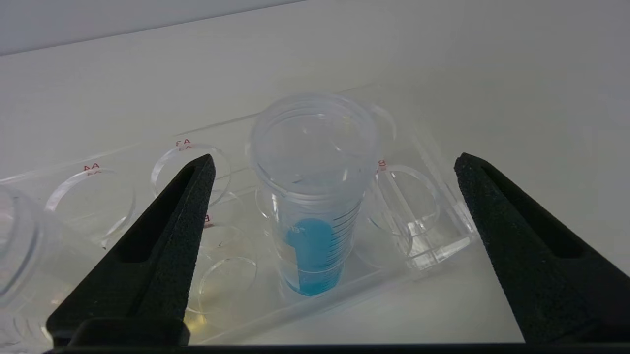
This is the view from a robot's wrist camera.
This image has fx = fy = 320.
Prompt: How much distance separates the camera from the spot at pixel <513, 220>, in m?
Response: 0.087m.

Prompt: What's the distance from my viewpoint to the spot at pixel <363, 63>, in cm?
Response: 27.3cm.

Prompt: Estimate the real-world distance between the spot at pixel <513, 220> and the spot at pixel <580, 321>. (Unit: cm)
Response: 2.9cm.

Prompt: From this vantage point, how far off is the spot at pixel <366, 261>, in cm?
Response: 18.8cm.

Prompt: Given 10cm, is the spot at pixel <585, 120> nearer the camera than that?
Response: No.

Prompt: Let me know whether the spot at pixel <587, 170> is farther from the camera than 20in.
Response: No.

